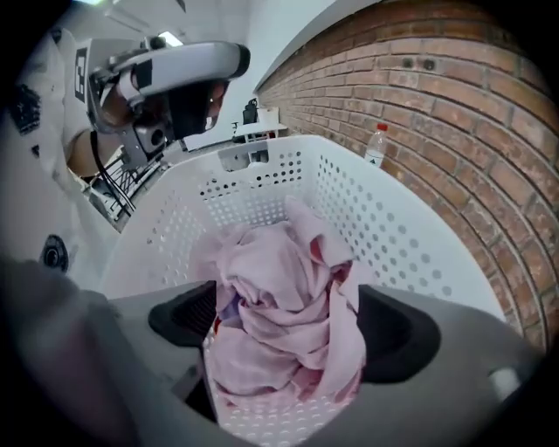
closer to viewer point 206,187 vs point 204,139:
point 206,187
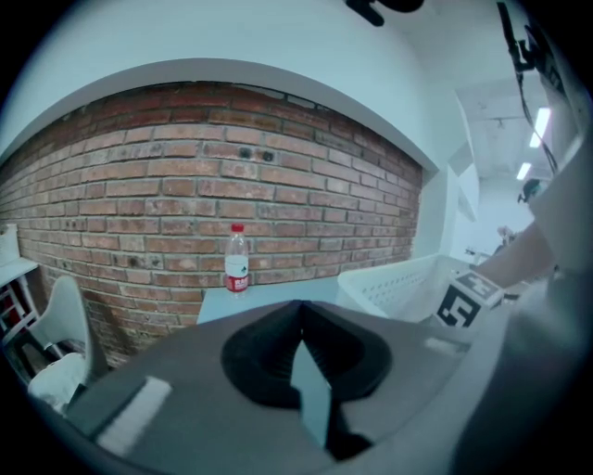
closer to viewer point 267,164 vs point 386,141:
point 267,164
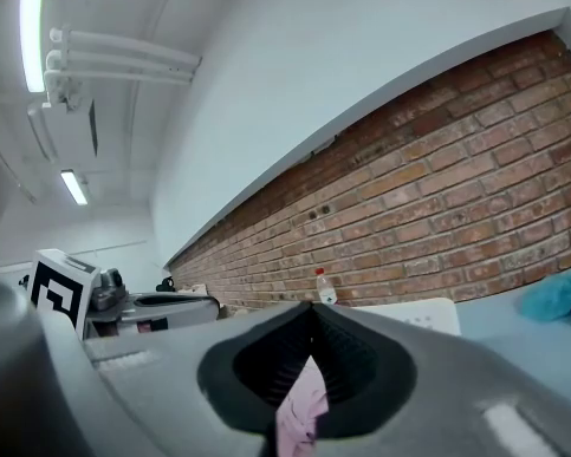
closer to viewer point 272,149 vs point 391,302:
point 391,302
